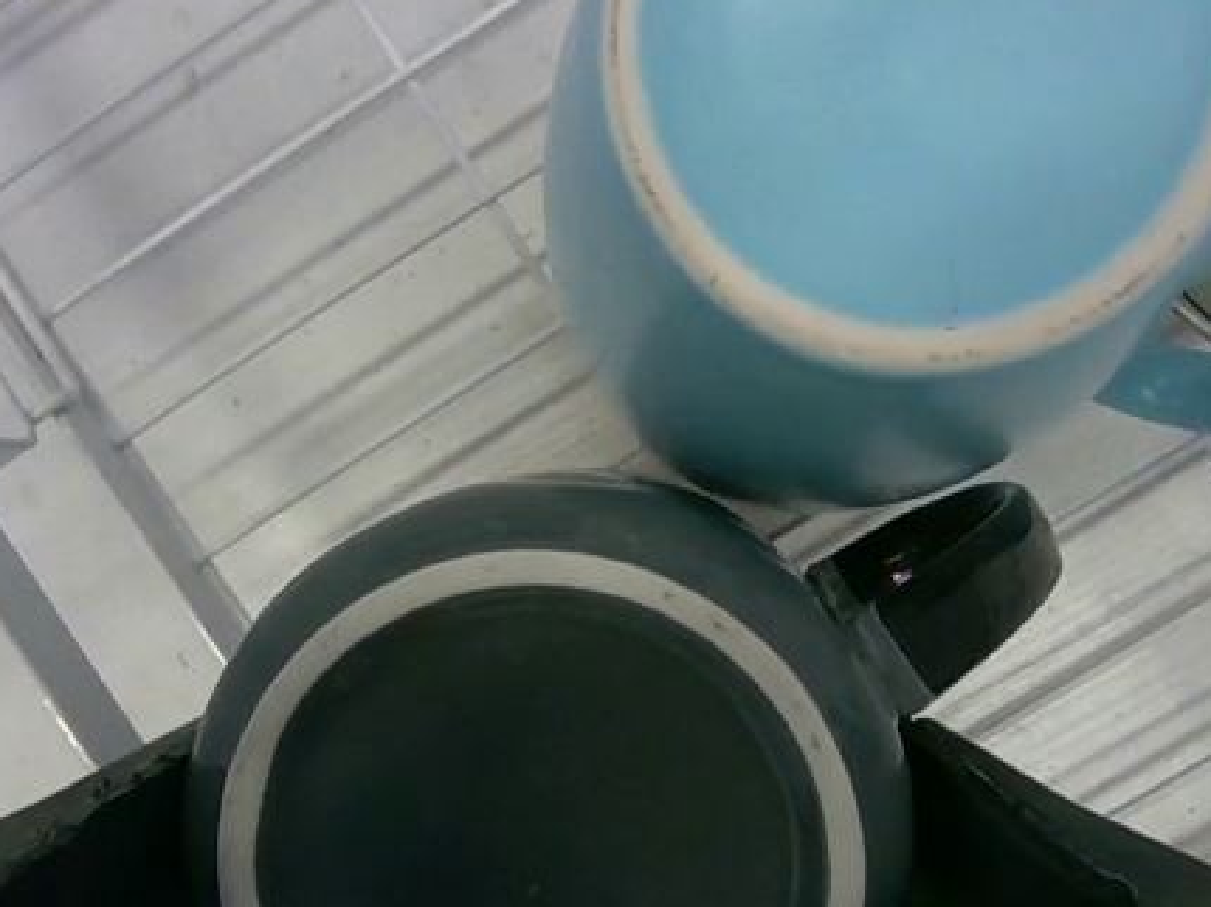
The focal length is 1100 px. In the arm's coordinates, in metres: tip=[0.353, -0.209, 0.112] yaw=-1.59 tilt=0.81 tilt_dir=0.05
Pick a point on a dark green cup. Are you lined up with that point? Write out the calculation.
Dark green cup: pixel (542, 823)
Where the gripper would land if lowered vertically: (553, 787)
Error right in the picture ≈ 0.002 m
Error up in the picture ≈ 0.002 m
Picture right, in the arm's axes = (cos(yaw), sin(yaw)) = (cos(-1.59), sin(-1.59)) = (-0.019, -1.000)
Picture up, in the arm's axes = (-sin(yaw), cos(yaw)) = (1.000, -0.019)
Move = error right × picture right + error up × picture up = 0.002 × (-0.019, -1.000) + 0.002 × (1.000, -0.019) = (0.002, -0.002) m
Goal = tip + move = (0.353, -0.209) + (0.002, -0.002) = (0.355, -0.211) m
Distance to move = √(0.002² + (-0.002)²) = 0.003 m
Lined up (within 0.02 m)? 0.003 < 0.02, so yes
